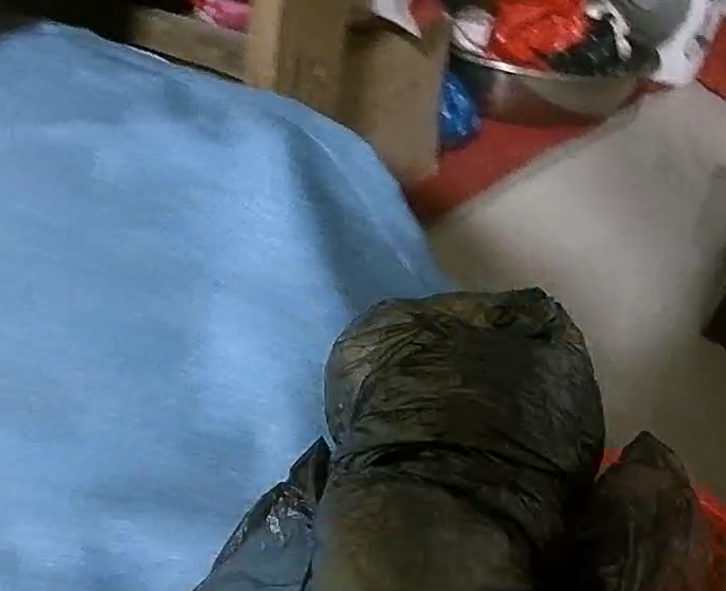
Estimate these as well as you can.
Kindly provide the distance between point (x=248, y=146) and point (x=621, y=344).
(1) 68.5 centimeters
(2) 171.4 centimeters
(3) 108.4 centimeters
(1) 68.5 centimeters
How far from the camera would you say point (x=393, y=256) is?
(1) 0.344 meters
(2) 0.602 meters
(1) 0.344 meters
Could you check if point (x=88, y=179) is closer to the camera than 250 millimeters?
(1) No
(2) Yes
(1) No
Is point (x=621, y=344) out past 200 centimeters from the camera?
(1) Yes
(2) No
(2) No
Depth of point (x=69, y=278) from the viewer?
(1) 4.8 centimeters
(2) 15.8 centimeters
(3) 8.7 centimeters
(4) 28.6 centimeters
(4) 28.6 centimeters
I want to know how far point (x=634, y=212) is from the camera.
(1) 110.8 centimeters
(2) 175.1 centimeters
(1) 110.8 centimeters
